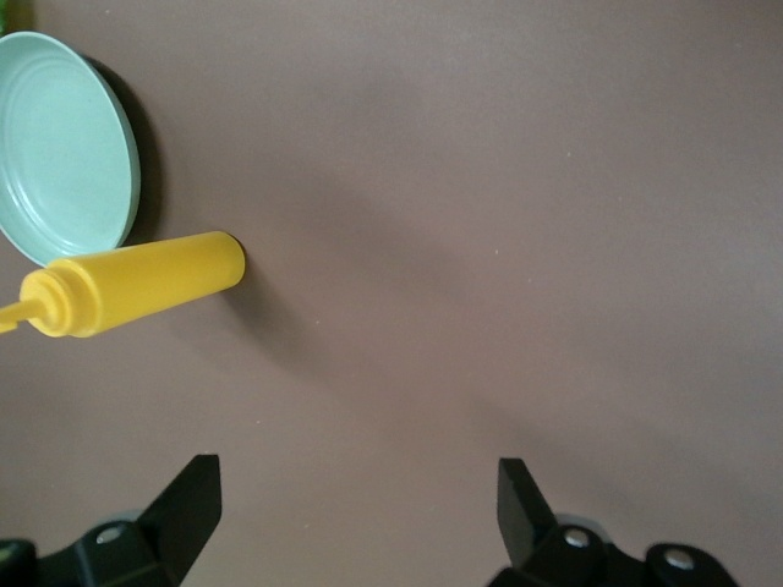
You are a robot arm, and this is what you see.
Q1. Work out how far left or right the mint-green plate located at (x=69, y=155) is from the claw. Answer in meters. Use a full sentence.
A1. I need to move sideways to line up with the mint-green plate located at (x=69, y=155), and the move is 0.282 metres left.

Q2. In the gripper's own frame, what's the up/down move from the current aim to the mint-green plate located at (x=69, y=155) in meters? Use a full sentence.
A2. The TCP, moving up or down in the tool frame to center on the mint-green plate located at (x=69, y=155), needs to go 0.155 metres up.

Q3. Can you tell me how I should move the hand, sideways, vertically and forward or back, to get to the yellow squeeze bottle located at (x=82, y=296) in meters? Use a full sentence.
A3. The gripper-frame move from the fingertips to the yellow squeeze bottle located at (x=82, y=296) is 0.165 metres left, 0.047 metres up and 0.110 metres forward.

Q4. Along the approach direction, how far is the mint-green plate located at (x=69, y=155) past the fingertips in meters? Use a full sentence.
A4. Ignoring sideways offset, the mint-green plate located at (x=69, y=155) is ahead of the fingertips along the tool axis by 0.284 metres.

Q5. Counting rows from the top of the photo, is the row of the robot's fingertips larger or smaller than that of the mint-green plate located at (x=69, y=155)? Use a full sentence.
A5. The row number is larger for the robot's fingertips.

